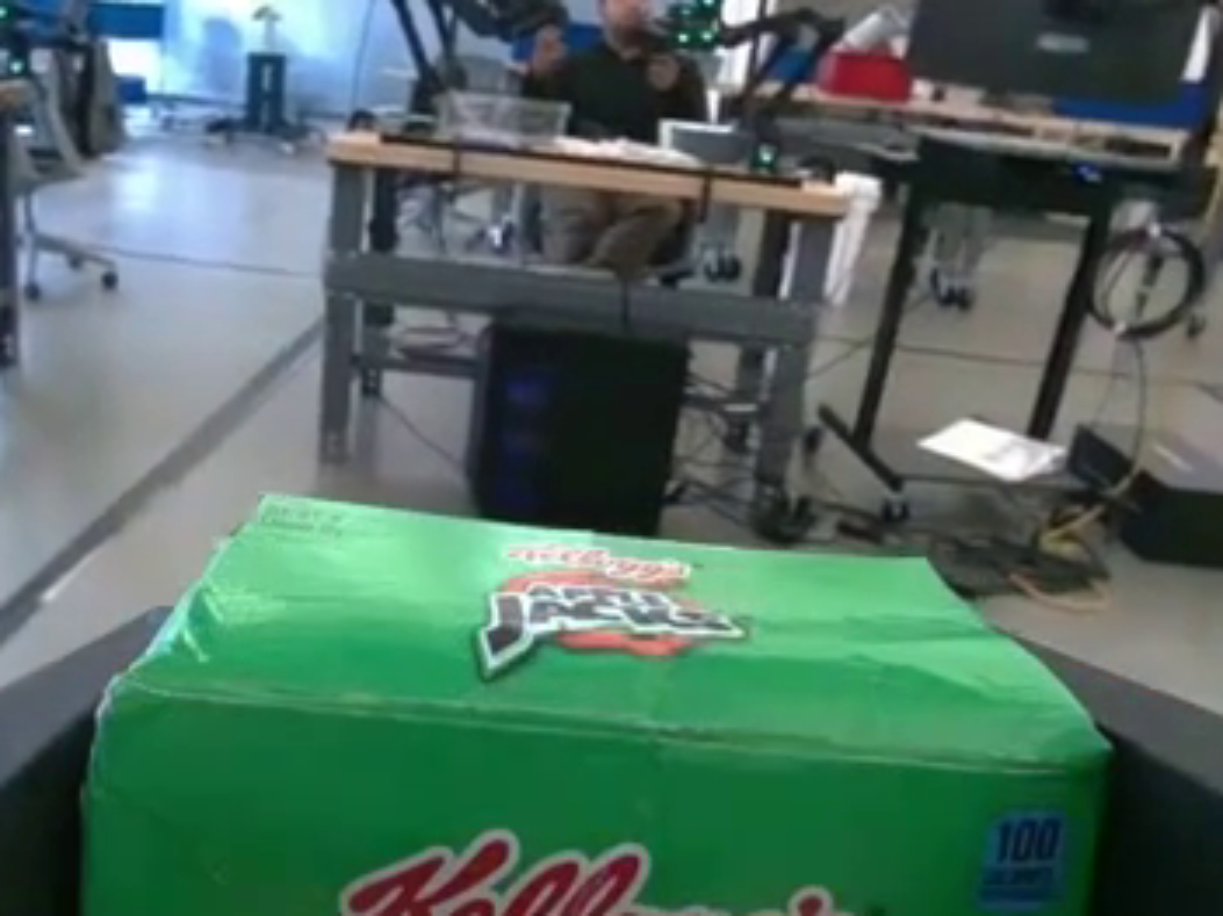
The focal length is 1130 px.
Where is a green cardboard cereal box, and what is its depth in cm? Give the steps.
Location: (580, 806)
Edge pixels: (88, 788), (1099, 788)
Apparent span = 1099 - 88 = 1011 px
True span ≈ 7.0 cm
Depth = focal length · true span / apparent span = 1130 · 7.0 / 1011 = 7.8 cm
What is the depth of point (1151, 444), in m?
3.087
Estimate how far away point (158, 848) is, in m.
0.076
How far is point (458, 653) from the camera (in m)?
0.081
